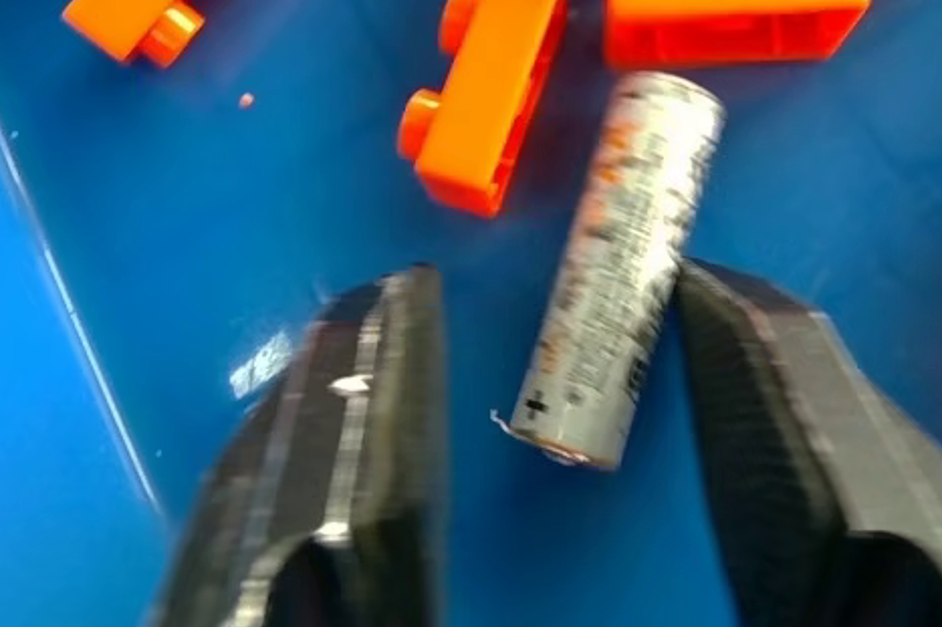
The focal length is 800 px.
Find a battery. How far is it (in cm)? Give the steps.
Location: (660, 132)
Endpoints: (559, 458), (679, 77)
Size in pixels = √((679 − 559)² + (458 − 77)²) = 399 px
Actual size ≈ 4.9 cm
Depth = focal length × actual size / size in pixels = 800 × 4.9 / 399 = 9.8 cm
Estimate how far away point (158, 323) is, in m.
0.113
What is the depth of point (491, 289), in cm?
11.0
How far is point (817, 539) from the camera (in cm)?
6.0
